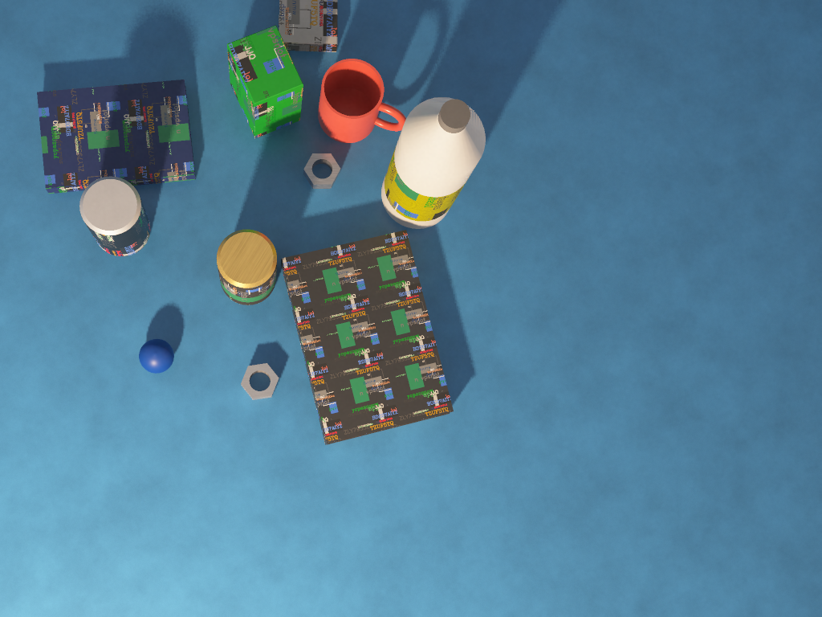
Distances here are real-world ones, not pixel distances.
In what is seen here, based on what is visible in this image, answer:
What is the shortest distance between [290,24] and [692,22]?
0.518 meters

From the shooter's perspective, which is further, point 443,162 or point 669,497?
point 669,497

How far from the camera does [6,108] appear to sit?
147.3 cm

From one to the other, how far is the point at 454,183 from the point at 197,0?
1.472ft

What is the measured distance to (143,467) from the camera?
142.4 cm

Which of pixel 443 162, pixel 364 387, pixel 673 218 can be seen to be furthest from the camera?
pixel 673 218

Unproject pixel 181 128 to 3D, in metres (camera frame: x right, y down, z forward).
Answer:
(-0.273, -0.214, 1.470)

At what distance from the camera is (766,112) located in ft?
5.205

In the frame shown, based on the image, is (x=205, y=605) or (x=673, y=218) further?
(x=673, y=218)

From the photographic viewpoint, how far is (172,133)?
57.80 inches

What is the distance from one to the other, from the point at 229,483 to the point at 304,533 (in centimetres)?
10.5

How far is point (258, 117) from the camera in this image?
1429 millimetres

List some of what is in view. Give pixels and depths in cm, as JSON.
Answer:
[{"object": "box", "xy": [265, 81], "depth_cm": 137.9}, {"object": "ball", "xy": [156, 356], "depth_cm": 140.7}]

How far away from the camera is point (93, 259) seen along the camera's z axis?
4.777 feet

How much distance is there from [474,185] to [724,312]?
0.349 meters

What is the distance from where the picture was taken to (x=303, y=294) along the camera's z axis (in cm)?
144.3

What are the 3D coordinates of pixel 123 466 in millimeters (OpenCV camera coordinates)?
(-331, 182, 1421)

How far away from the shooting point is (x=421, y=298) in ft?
4.785
